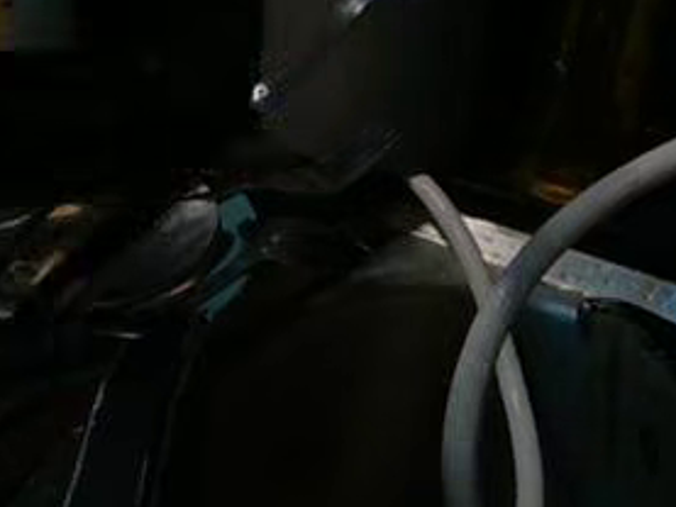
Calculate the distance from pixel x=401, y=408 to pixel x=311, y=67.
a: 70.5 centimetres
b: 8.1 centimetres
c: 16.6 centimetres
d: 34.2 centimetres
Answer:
c
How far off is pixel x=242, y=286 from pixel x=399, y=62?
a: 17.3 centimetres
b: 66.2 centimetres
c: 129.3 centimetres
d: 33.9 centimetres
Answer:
a
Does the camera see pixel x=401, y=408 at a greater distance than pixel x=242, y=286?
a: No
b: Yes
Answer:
b
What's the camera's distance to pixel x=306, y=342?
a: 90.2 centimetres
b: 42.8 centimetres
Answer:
b
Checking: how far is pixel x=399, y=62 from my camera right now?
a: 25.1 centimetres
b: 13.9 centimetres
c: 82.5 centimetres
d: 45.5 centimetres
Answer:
d
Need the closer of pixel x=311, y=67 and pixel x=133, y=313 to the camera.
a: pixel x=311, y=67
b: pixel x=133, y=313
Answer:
b
